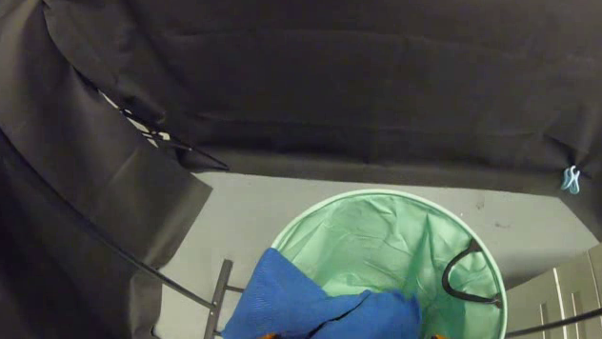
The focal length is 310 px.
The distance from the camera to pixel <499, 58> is 56 cm.
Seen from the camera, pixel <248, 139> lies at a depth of 95 cm.
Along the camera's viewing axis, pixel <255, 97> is 81 cm out.
